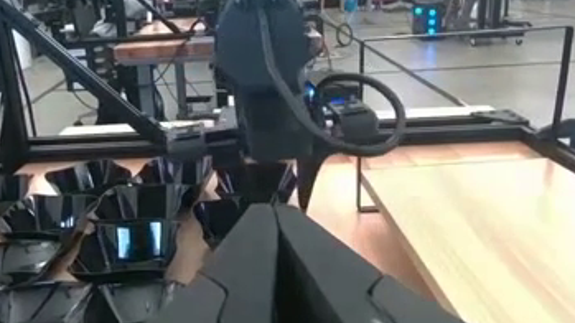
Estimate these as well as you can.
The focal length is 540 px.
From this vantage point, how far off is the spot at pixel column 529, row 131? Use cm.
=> 71.4 cm
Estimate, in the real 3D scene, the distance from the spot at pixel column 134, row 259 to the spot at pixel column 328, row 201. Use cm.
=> 23.9 cm
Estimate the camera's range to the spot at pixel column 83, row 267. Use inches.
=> 16.4 in
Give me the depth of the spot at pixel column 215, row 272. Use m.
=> 0.074 m
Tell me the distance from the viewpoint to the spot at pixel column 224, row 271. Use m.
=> 0.074 m
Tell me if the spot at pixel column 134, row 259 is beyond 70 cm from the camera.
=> no
